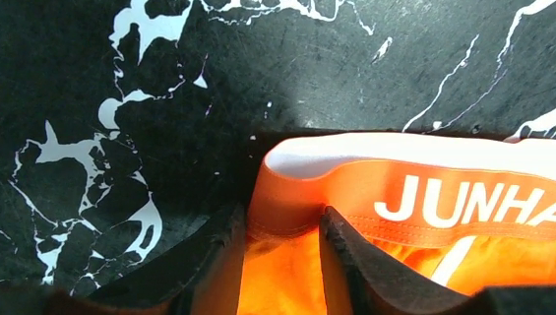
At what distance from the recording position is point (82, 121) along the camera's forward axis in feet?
0.416

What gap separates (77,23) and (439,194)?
0.129 metres

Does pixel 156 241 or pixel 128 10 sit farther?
pixel 156 241

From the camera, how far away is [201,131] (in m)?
0.135

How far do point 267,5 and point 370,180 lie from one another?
2.67 inches

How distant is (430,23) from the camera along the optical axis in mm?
130

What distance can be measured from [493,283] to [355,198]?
0.091 m

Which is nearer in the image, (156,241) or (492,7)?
(492,7)

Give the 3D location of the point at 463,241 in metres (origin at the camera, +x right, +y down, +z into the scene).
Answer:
(0.076, 0.034, 0.171)

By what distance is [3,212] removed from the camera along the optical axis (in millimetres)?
137

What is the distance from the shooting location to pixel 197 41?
0.396 feet

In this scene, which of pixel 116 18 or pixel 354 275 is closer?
pixel 354 275

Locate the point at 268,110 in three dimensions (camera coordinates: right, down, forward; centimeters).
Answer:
(-0.3, -1.5, 13.5)

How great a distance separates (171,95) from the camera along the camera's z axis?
0.418 ft

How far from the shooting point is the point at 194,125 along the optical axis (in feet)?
0.439

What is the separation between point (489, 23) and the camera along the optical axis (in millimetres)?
133

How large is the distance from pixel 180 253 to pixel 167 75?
0.175 feet

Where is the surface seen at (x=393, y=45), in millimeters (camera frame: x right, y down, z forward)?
(36, -35, 132)

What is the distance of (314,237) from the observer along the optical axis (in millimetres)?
157

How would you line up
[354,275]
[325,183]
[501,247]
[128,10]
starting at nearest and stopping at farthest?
[354,275] < [128,10] < [325,183] < [501,247]

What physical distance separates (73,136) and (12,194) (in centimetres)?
2.9

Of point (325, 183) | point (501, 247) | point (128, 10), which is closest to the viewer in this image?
point (128, 10)

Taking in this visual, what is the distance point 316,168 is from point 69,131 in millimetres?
77
